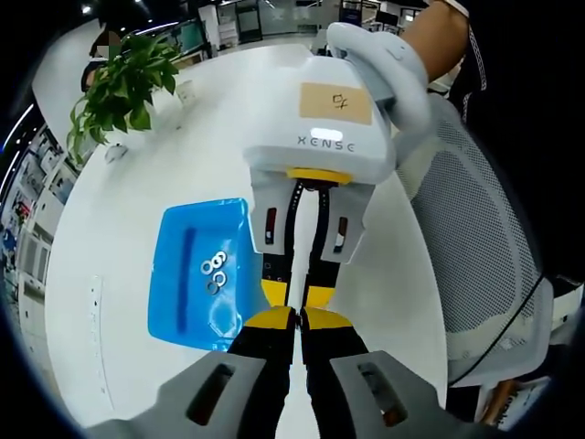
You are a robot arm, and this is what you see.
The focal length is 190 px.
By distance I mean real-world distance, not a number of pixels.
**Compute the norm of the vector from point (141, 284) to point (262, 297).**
20.5 centimetres

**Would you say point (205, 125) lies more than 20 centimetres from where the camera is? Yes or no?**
Yes

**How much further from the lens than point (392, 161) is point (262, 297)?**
15.2 centimetres

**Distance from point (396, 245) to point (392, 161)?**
20.7 centimetres

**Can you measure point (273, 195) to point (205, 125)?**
41.4 centimetres

